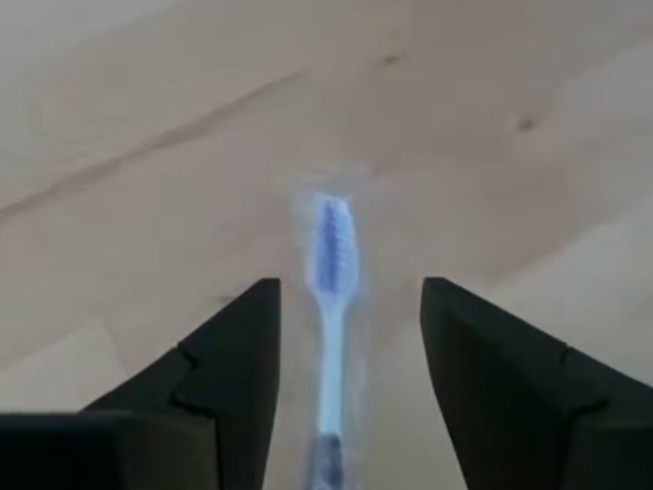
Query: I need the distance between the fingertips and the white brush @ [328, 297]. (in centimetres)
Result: It measures 5.0 cm.
